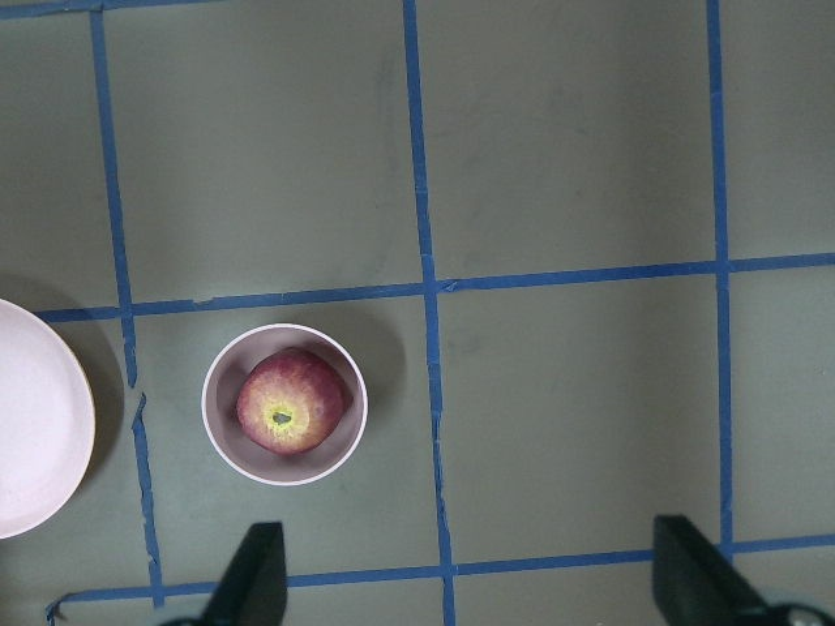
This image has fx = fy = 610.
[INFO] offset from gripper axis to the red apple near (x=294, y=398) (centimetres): 11 left, 3 down
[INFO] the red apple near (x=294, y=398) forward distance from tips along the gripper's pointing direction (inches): 11
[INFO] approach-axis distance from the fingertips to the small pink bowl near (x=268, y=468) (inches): 12
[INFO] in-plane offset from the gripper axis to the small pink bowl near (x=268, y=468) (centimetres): 13 left, 9 down
